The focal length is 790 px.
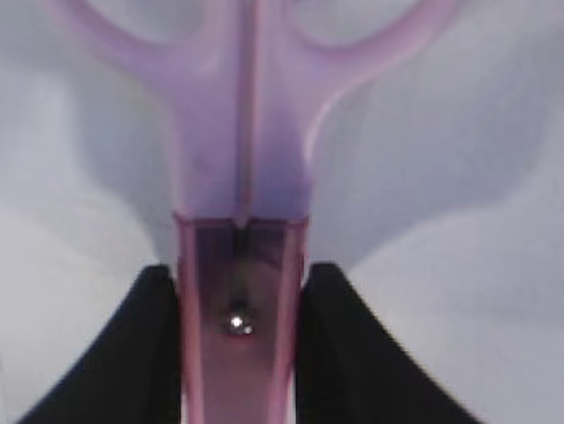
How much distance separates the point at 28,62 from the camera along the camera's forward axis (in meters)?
0.111

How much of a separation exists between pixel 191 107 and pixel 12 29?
0.028 m

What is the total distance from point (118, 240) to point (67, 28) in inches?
1.53

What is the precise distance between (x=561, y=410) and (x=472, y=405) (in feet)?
0.053

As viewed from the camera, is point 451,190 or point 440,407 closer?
point 440,407

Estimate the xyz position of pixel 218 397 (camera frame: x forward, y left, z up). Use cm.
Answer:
(12.0, 0.9, -2.7)

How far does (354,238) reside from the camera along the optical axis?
0.130 m

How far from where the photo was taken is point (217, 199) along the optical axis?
0.369ft

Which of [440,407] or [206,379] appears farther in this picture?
[206,379]

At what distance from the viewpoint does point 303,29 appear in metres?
0.106

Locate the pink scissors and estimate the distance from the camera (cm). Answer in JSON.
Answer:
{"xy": [248, 88], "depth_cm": 10.6}

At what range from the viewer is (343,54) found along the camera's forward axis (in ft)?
0.351

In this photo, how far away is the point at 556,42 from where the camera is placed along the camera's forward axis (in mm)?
110

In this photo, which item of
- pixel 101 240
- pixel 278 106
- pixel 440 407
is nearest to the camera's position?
pixel 440 407

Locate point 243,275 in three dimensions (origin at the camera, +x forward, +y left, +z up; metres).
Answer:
(0.112, 0.005, -0.009)

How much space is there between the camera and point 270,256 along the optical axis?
4.41 inches

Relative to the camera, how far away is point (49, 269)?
13.4 cm
